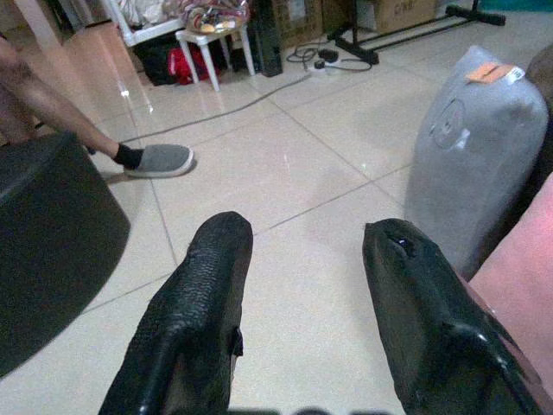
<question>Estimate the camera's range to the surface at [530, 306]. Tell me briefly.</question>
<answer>Roughly 16.5 inches.</answer>
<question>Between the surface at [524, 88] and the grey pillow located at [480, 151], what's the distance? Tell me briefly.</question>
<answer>roughly 3.6 inches</answer>
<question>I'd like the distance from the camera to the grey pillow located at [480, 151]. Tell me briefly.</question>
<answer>It's about 19.4 inches away.</answer>
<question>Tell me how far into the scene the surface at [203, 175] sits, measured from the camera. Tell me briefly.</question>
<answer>It's 45.9 inches away.</answer>
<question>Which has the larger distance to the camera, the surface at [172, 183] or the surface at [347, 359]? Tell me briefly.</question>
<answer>Farther: the surface at [172, 183]</answer>
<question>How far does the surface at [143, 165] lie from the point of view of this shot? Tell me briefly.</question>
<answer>46.6 inches from the camera.</answer>
